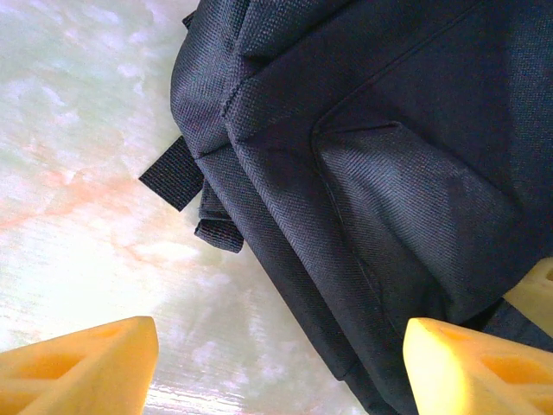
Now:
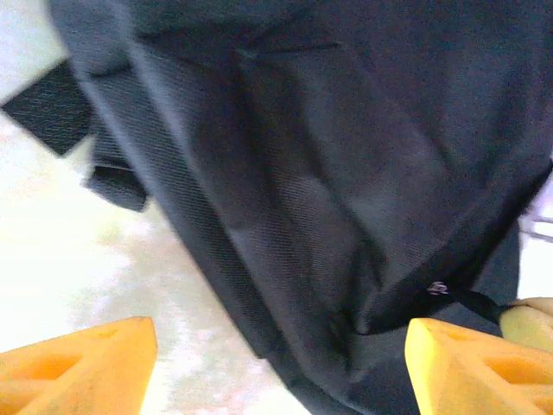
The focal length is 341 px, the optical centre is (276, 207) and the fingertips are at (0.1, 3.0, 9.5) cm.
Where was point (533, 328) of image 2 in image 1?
out of view
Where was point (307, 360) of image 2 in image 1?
[383, 386]
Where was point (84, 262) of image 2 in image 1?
[193, 284]
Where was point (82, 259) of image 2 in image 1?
[191, 282]
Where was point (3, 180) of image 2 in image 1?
[137, 227]
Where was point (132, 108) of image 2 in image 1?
[231, 176]
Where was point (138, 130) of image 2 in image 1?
[235, 193]
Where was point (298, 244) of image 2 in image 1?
[369, 278]
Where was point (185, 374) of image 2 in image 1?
[270, 381]
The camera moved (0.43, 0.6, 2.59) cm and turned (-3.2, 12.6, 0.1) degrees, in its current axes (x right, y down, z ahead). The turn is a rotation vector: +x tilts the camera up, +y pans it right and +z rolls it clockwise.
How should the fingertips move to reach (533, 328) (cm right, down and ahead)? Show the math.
Same point in image 1: out of view, so can't triangulate
Depth by eye ≈ 13.0 cm
Right of the camera = (x - centre x) * depth / focal length = (533 - 276) * 13.0 / 341 = 9.8 cm
Down from the camera = (y - centre y) * depth / focal length = (328 - 207) * 13.0 / 341 = 4.6 cm
Offset = (right, down, depth) - fingertips = (9.8, 4.6, 13.0) - (0.1, 3.0, 9.5) = (9.7, 1.6, 3.5) cm
If I closed now, would that point be between the fingertips? no
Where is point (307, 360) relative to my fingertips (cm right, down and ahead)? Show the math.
Same point in image 1: (383, 386)
Lens distortion: too large to triangulate
Depth by eye ≈ 17.3 cm
Right of the camera = (x - centre x) * depth / focal length = (307 - 276) * 17.3 / 341 = 1.6 cm
Down from the camera = (y - centre y) * depth / focal length = (360 - 207) * 17.3 / 341 = 7.8 cm
Offset = (right, down, depth) - fingertips = (1.6, 7.8, 17.3) - (0.1, 3.0, 9.5) = (1.5, 4.8, 7.8) cm
If I closed now, would that point be between the fingertips? no
